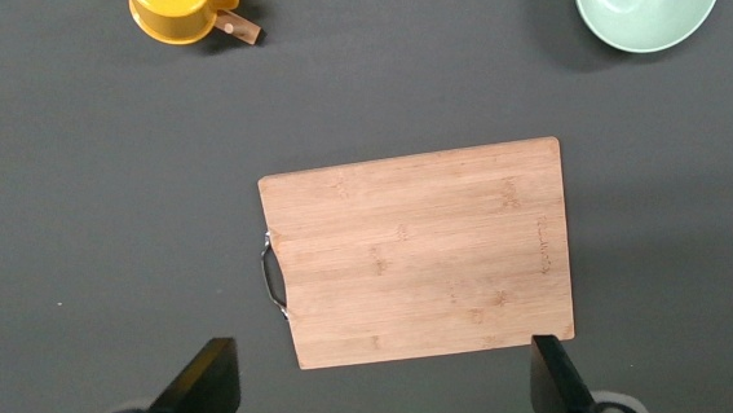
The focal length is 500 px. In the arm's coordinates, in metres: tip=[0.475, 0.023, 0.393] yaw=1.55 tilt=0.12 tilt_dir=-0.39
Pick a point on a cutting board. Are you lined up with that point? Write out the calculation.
Cutting board: pixel (423, 254)
Going straight down, the gripper lands at: (422, 167)
Error right in the picture ≈ 0.000 m
Error up in the picture ≈ -0.099 m
Picture right, in the arm's axes = (cos(yaw), sin(yaw)) = (cos(1.55), sin(1.55)) = (0.021, 1.000)
Picture up, in the arm's axes = (-sin(yaw), cos(yaw)) = (-1.000, 0.021)
Move = error right · picture right + error up · picture up = 0.000 · (0.021, 1.000) + (-0.099) · (-1.000, 0.021) = (0.099, -0.002) m
New position = tip + move = (0.475, 0.023) + (0.099, -0.002) = (0.574, 0.021) m
Length of the move = √(0.099² + (-0.002)²) = 0.099 m
Lined up (within 0.02 m)? 0.099 ≥ 0.02, so no
